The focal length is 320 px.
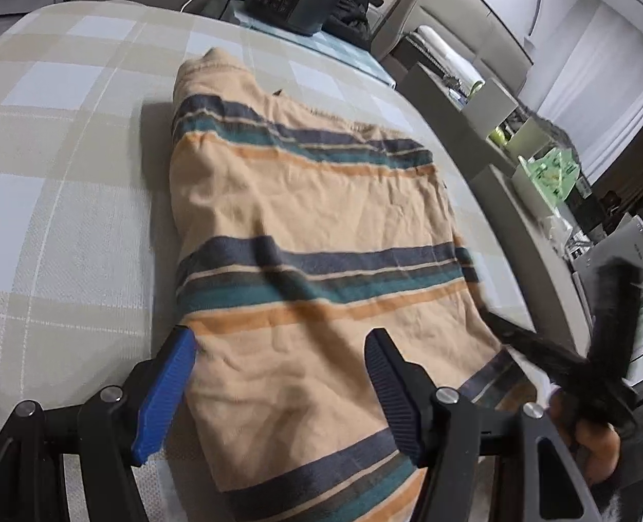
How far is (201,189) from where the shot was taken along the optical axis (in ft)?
0.555

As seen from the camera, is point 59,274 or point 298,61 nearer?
point 59,274

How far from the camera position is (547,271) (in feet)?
1.365

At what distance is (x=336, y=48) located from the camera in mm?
1018

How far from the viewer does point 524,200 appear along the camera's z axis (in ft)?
1.655

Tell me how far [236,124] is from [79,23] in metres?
0.317

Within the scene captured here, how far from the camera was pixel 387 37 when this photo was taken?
7.447 ft

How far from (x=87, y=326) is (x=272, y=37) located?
532 mm

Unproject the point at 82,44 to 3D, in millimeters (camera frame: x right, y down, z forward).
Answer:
(-257, -246, 214)

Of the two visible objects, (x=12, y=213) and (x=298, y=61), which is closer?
(x=12, y=213)

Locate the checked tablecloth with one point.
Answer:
(5, 172)

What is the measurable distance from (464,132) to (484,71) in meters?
3.154

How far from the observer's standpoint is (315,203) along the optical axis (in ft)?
0.775

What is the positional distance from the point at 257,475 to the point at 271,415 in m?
0.029

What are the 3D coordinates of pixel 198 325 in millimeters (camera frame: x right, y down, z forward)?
(-55, 30, 134)

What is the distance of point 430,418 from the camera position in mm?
75

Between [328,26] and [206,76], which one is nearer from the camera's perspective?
[206,76]

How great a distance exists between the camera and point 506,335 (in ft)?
0.903
